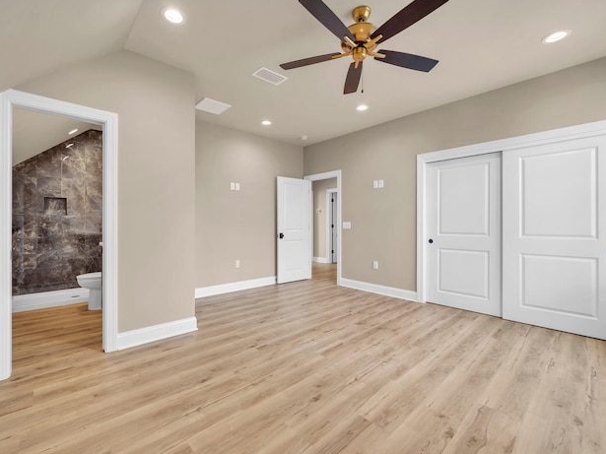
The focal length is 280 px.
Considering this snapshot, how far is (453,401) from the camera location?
1.85 metres

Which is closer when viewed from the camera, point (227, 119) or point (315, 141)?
point (227, 119)

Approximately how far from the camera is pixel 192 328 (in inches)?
118

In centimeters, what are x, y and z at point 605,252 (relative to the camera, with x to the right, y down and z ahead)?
(297, 25, 278)

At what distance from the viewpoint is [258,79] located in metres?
3.12

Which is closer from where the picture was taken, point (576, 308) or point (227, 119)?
point (576, 308)

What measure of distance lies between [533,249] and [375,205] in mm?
2130

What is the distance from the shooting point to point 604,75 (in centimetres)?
277

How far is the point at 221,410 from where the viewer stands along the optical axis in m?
1.74

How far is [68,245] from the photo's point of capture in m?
4.27

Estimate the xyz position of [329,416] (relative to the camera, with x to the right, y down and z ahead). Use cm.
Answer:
(16, 114, 169)

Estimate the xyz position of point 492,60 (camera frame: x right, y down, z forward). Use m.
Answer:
(1.88, -1.66, 2.79)

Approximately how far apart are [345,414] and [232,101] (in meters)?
3.65

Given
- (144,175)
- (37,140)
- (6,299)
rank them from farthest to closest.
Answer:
(37,140) → (144,175) → (6,299)

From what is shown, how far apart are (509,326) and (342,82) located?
3.36 m

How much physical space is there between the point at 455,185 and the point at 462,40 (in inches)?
73.2

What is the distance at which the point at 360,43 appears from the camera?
6.76 ft

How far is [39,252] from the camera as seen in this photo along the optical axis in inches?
159

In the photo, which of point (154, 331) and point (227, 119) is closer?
point (154, 331)

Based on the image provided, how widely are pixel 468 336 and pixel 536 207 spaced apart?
5.41ft

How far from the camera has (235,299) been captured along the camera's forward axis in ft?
13.9

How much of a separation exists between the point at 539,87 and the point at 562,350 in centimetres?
275

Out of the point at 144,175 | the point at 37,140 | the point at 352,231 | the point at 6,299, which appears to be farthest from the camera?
the point at 352,231
